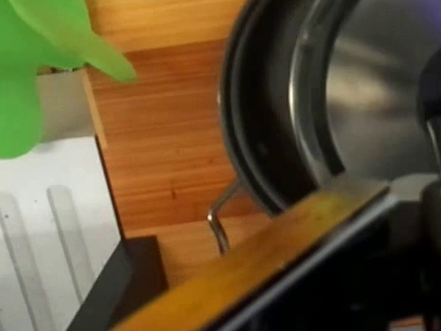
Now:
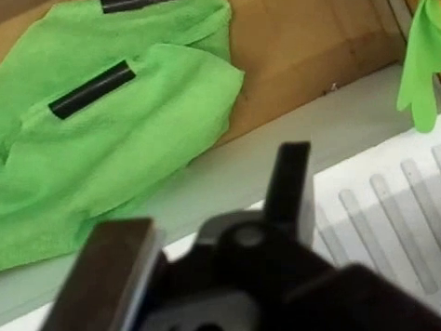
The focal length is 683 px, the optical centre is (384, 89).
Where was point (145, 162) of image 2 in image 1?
out of view
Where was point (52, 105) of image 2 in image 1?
out of view
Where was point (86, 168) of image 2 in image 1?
out of view
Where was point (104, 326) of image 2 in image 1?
on the gripper
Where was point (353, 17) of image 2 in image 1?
out of view
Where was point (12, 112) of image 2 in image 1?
out of view
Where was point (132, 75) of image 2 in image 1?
out of view
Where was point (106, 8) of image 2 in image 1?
out of view
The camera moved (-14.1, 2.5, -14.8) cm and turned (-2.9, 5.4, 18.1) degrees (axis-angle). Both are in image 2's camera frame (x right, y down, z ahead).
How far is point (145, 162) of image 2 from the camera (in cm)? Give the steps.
In image 1: out of view, so can't triangulate
Estimated depth ≈ 37.8 cm
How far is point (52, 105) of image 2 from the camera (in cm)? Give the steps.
In image 1: out of view, so can't triangulate
Estimated depth ≈ 37.9 cm
